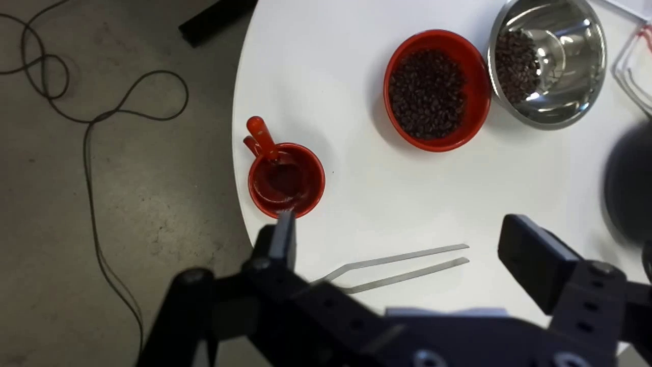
Prompt: How much distance separates the camera from the red cup at (317, 176), in meters?
Response: Approximately 0.463 m.

Prompt: What depth would a depth sensor at the camera report for the red bowl at (477, 100), in meters?
Response: Approximately 0.525 m.

Prompt: distance camera the silver bowl at (581, 76)
Measure in meters.
Response: Approximately 0.548 m.

Prompt: please estimate depth for the spot at pixel (547, 37)
Measure in meters.
Response: Approximately 0.565 m.

Prompt: Figure out whether the spot at pixel (345, 99) or the red spoon at (262, 135) is nearer the camera.
Response: The red spoon at (262, 135).

Prompt: Along the viewing direction, how far away is the spot at pixel (247, 226), in meters?
Response: Approximately 0.507 m.

